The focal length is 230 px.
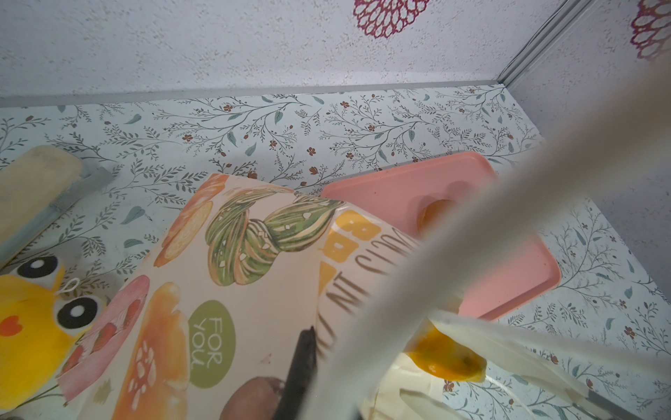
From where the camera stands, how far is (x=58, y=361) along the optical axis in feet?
0.76

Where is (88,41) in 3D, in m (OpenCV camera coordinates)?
(-0.348, -0.239, 0.360)

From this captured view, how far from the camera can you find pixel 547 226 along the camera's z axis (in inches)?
18.42

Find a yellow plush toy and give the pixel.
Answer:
(29,327)

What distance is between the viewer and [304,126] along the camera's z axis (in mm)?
458

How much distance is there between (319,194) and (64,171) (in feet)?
1.12

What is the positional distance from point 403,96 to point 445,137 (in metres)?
0.13

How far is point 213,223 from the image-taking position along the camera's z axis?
174mm

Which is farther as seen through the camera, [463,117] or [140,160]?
[463,117]

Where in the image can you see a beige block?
[36, 182]

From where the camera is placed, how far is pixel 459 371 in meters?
0.20

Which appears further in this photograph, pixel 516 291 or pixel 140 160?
pixel 516 291

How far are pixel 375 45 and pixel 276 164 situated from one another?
336 mm

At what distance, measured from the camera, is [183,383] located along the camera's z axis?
114mm

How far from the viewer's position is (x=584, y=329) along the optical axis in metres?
0.39

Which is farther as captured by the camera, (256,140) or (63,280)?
(256,140)

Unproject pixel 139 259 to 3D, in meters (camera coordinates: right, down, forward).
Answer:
(-0.231, 0.064, 0.311)

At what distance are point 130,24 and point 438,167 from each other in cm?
57.3

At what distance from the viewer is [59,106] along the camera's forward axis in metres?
0.38
